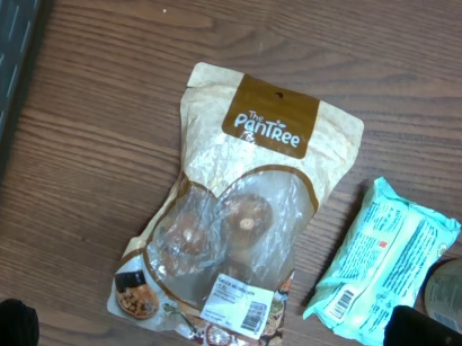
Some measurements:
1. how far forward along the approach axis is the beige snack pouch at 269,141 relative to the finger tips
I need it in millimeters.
203 mm in the pointing direction.
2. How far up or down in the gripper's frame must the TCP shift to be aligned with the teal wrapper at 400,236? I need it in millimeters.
Move 83 mm down.
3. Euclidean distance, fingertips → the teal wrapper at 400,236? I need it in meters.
The teal wrapper at 400,236 is 0.241 m away.
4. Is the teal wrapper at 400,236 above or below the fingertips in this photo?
In the photo, the teal wrapper at 400,236 is above the fingertips.
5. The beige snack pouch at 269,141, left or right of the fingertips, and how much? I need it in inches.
Maybe 1.9 in to the right.
